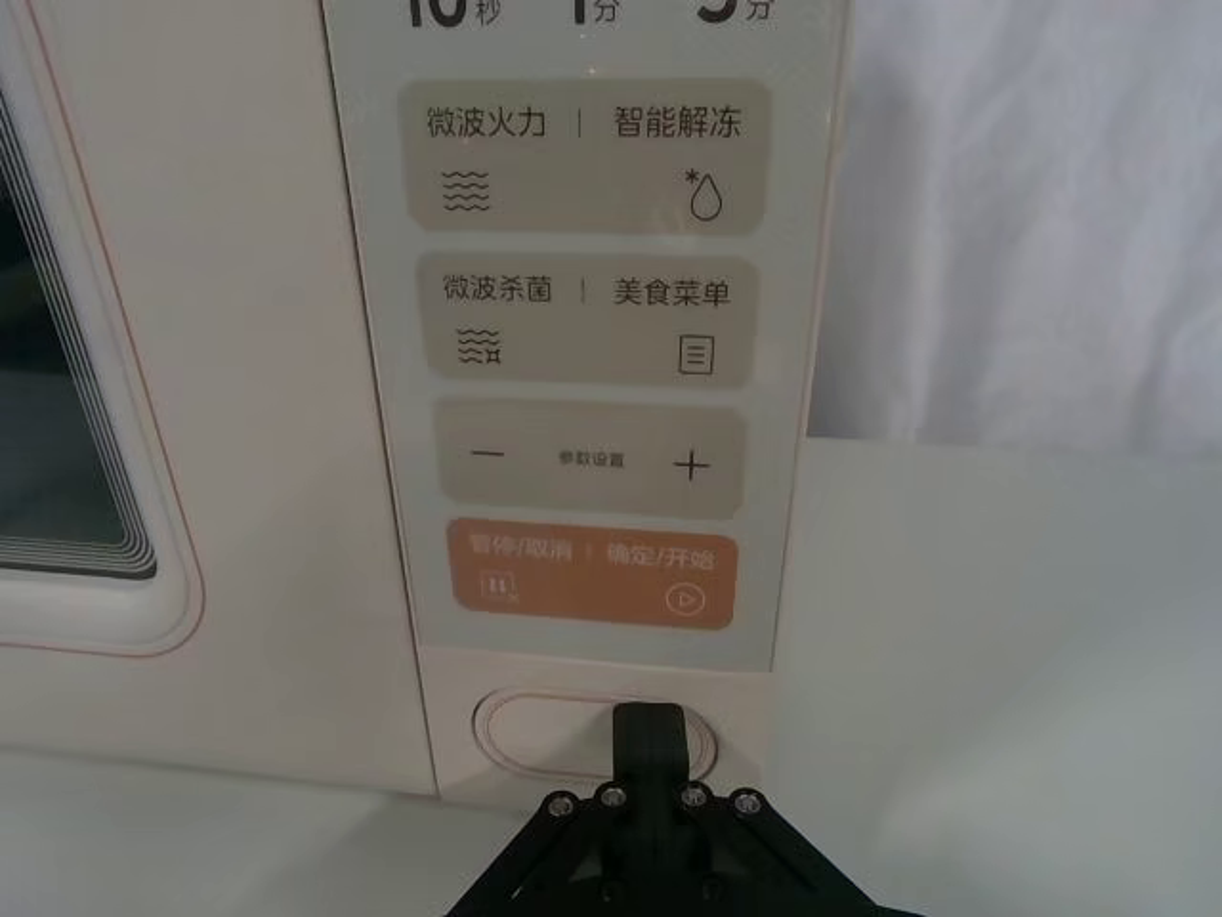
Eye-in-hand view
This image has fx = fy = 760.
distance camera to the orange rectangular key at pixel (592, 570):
15.4 centimeters
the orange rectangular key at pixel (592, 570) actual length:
6.0 centimeters
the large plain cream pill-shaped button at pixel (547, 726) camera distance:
17.6 centimeters
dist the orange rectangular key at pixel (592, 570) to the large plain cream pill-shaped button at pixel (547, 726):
4.7 centimeters
